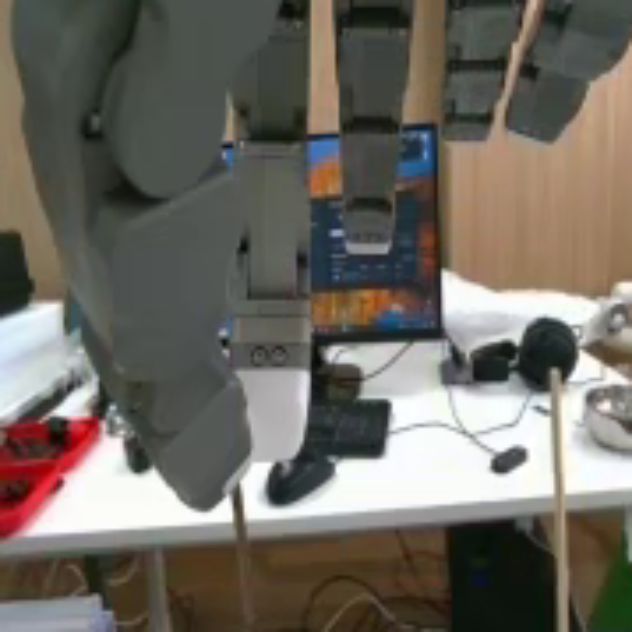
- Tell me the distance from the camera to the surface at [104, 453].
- 845 mm
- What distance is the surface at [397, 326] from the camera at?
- 958 mm
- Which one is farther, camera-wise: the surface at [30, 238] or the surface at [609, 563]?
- the surface at [30, 238]
